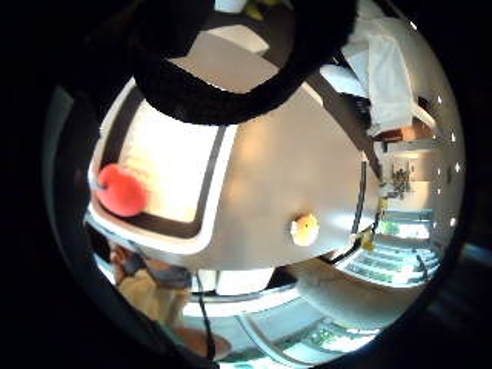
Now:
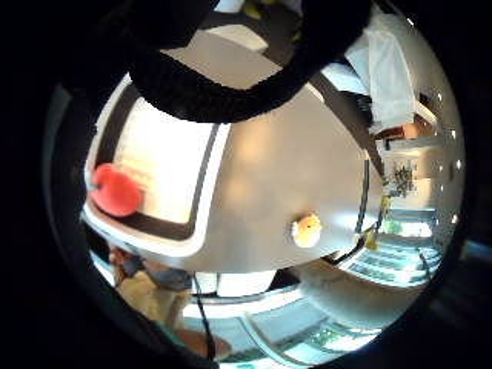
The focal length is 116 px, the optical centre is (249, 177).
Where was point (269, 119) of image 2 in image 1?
[269, 120]
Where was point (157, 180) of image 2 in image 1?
[162, 180]
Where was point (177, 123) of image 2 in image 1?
[182, 125]
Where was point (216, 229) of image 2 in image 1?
[218, 228]
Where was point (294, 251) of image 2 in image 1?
[292, 249]
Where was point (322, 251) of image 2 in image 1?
[319, 250]
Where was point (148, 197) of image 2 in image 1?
[153, 197]
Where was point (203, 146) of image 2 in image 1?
[209, 147]
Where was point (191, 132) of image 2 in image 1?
[197, 134]
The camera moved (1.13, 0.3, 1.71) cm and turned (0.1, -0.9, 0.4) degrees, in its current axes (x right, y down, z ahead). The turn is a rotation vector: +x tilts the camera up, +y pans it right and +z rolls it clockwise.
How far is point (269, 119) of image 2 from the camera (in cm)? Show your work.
Match in image 1: (269, 120)
Lens distortion: too large to triangulate
Depth ≈ 36.3 cm
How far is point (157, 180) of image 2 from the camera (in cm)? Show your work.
Match in image 1: (162, 180)
Lens distortion: too large to triangulate
Depth ≈ 25.2 cm
